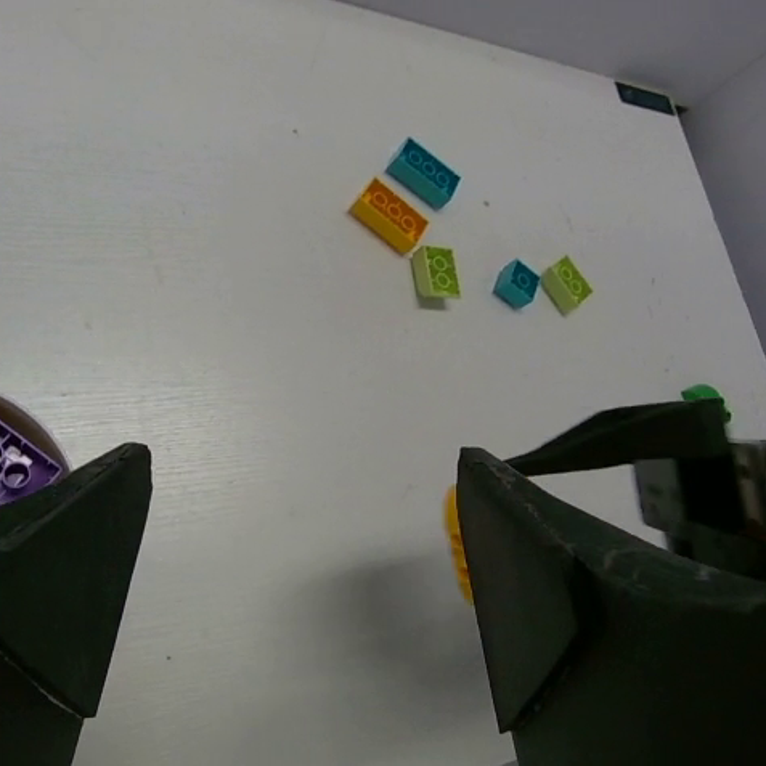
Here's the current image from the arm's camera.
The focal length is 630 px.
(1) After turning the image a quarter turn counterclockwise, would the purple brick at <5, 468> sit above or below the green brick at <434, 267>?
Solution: below
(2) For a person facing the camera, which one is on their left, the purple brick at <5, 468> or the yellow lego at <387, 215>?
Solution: the yellow lego
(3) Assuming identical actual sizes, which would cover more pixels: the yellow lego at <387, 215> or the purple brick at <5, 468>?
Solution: the purple brick
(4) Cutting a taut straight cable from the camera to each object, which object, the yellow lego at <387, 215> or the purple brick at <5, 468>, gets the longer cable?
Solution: the yellow lego
